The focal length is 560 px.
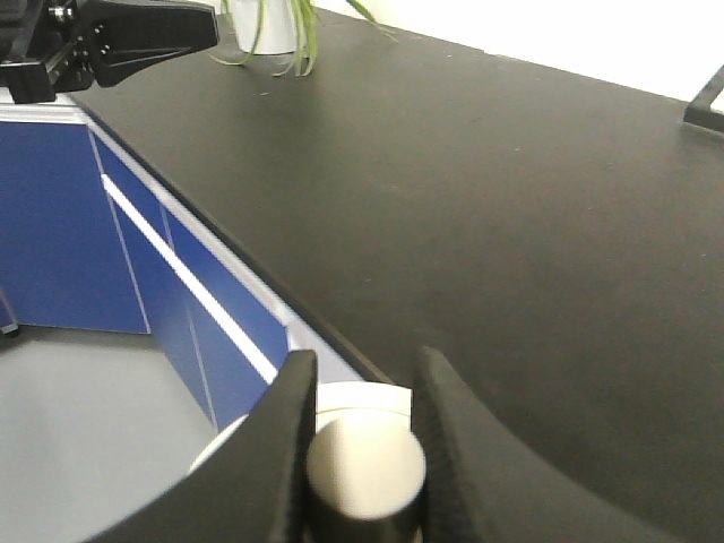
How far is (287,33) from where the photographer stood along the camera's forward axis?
3.704ft

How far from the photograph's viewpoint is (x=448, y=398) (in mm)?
95

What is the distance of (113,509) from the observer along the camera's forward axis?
1148mm

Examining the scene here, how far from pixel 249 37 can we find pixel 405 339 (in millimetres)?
897

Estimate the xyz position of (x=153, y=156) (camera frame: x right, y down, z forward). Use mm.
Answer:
(-283, -133, 754)

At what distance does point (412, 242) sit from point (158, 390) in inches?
42.36

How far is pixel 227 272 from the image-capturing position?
28.22 inches

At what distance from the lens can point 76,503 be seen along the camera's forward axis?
3.806 ft

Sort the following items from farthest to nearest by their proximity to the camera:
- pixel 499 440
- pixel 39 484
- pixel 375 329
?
pixel 39 484
pixel 375 329
pixel 499 440

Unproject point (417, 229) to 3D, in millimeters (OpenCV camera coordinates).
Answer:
(59, -27, 581)

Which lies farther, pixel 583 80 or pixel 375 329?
pixel 583 80

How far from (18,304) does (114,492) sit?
615 millimetres

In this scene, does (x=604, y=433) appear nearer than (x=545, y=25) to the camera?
Yes

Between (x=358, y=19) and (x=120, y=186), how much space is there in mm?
725

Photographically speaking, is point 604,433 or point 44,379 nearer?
point 604,433

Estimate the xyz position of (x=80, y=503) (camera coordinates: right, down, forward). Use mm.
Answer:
(-585, 519, 1160)

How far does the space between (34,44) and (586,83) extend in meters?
0.898

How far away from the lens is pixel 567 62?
3.366 ft

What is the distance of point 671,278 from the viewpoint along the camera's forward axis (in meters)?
0.498

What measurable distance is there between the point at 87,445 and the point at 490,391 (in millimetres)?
1192

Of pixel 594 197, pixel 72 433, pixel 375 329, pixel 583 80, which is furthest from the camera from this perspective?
pixel 72 433

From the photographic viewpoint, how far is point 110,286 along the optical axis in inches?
55.39

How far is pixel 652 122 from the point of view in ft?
2.642
